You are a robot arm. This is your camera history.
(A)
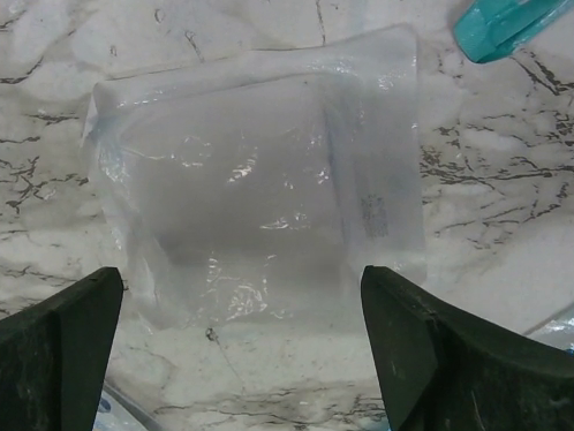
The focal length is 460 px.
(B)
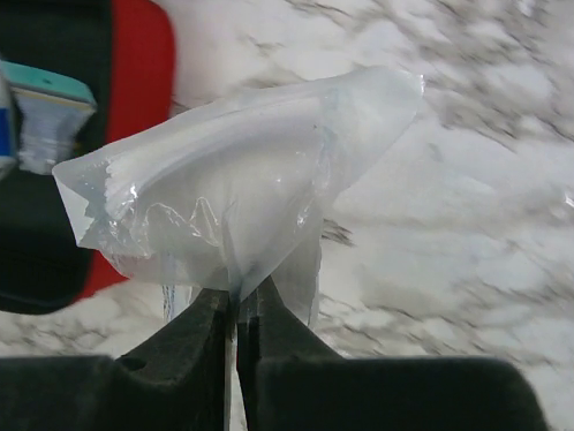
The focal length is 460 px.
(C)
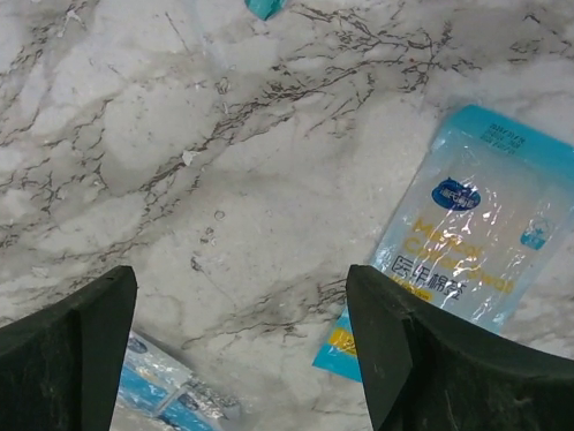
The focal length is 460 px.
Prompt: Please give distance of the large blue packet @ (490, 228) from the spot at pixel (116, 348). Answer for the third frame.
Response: Straight line: 21.0 cm.

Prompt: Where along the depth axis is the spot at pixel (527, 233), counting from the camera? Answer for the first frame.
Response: Maybe 16.7 cm.

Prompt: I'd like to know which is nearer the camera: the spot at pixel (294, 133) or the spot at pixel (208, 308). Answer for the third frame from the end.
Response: Going with the spot at pixel (294, 133).

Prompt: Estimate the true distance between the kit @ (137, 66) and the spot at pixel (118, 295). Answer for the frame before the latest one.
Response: Straight line: 18.6 cm.

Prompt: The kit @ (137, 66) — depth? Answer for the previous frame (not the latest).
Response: 28.1 cm.

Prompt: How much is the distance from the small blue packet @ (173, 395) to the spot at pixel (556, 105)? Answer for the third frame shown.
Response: It's about 28.0 cm.

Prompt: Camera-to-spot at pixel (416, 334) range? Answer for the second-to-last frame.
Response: Estimated at 32.2 cm.

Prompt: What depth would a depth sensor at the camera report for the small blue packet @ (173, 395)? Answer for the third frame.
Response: Maybe 29.2 cm.

